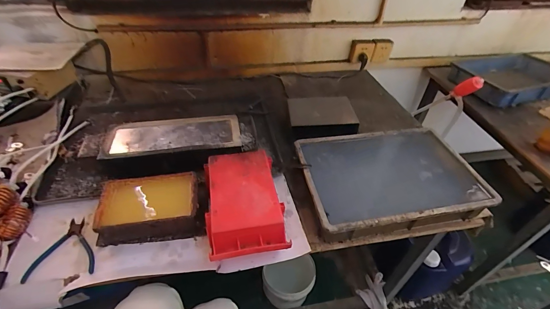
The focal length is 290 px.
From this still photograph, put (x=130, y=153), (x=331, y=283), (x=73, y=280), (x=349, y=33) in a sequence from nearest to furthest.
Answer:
(x=73, y=280)
(x=130, y=153)
(x=349, y=33)
(x=331, y=283)

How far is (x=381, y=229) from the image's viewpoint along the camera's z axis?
67.9cm

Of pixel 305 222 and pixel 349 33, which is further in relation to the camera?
pixel 349 33

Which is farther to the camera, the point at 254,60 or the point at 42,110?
the point at 254,60

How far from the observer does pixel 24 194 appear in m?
0.677

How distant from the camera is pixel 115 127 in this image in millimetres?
776

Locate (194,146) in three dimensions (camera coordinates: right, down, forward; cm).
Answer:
(-20.4, -2.0, 72.5)

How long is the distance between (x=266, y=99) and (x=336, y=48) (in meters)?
0.406

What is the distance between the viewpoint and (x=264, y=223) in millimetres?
533

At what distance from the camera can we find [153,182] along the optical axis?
2.229ft

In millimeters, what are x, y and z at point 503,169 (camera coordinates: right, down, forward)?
(1515, 102, 1866)

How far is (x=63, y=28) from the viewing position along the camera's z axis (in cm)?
99.1

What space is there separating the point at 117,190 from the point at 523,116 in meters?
1.402

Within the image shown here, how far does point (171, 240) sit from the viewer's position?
0.625 m

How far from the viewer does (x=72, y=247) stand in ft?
1.986

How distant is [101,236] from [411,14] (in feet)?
4.442

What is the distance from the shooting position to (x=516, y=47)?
1.348m

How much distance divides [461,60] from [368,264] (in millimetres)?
1042

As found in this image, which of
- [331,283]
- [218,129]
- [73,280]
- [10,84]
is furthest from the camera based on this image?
[331,283]

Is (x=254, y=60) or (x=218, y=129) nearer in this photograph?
(x=218, y=129)

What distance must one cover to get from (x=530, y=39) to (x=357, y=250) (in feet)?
4.204

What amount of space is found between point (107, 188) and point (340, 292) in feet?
3.651

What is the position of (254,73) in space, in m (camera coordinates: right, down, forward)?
(-0.085, -0.345, 1.213)
